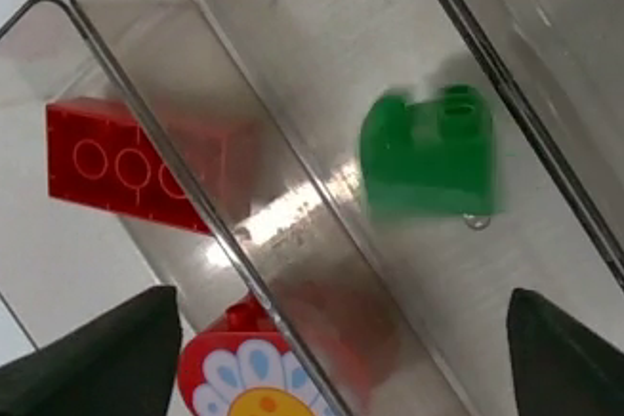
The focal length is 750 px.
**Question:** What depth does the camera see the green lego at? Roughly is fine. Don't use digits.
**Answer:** twenty centimetres

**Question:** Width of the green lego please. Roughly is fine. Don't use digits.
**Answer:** four centimetres

